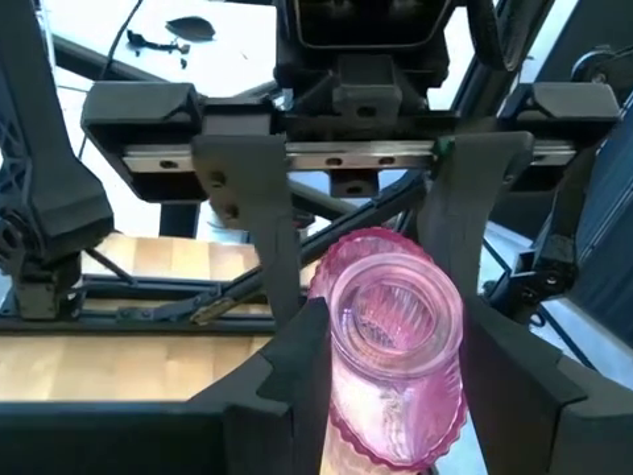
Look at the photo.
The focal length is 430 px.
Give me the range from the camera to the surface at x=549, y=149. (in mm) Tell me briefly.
Estimated at 152 mm.
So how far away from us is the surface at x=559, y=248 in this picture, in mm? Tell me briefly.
Approximately 554 mm.
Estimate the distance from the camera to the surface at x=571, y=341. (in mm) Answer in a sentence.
The surface at x=571, y=341 sits about 2079 mm away.
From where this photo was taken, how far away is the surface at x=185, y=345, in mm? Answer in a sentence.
I'd say 479 mm.
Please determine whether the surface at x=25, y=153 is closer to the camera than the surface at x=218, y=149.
No.
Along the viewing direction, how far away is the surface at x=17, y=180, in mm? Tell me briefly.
Approximately 367 mm.
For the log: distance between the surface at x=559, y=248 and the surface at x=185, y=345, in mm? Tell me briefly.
~491 mm
